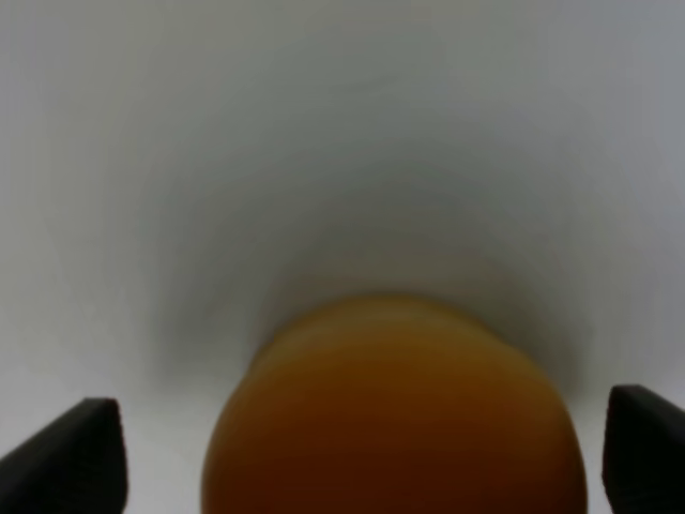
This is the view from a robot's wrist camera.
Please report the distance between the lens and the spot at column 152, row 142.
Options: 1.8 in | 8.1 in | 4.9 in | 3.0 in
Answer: 4.9 in
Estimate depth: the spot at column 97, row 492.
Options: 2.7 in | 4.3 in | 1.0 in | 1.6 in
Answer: 4.3 in
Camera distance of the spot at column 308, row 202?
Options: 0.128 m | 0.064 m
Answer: 0.128 m
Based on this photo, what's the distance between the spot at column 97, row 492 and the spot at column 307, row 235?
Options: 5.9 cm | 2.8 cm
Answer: 5.9 cm
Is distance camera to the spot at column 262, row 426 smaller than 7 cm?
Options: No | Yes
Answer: No
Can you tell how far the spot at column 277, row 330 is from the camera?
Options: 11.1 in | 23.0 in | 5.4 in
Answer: 5.4 in
